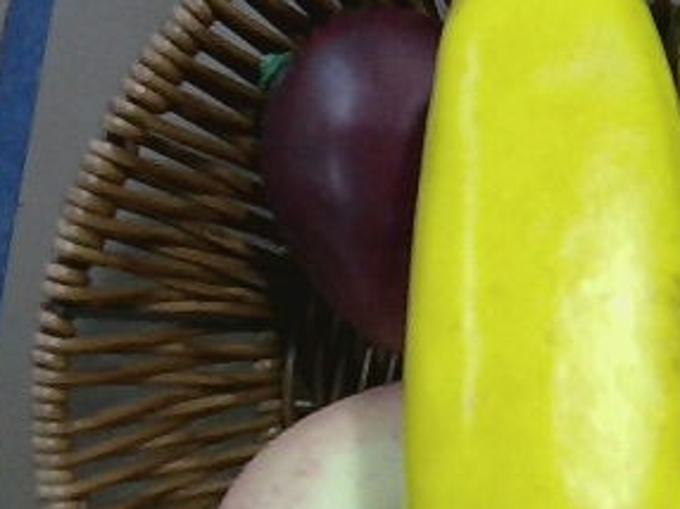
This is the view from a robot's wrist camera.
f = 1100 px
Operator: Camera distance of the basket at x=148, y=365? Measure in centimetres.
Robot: 22.3 centimetres
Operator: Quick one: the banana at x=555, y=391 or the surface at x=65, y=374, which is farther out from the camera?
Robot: the surface at x=65, y=374
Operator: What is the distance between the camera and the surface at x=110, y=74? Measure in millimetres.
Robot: 250 millimetres
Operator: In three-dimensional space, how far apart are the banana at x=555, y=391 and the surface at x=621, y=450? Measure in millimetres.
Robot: 11 millimetres
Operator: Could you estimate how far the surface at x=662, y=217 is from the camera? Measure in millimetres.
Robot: 141 millimetres
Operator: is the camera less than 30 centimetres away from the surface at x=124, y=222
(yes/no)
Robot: yes
